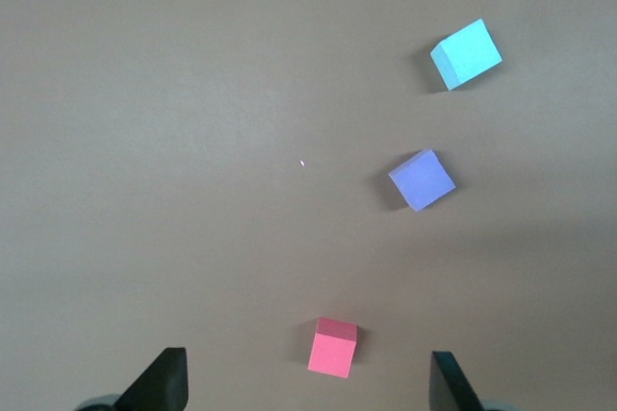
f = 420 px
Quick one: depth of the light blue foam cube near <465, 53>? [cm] 52.1 centimetres
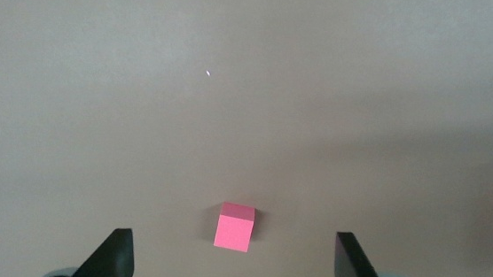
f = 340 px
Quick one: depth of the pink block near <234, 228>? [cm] 60.2 centimetres
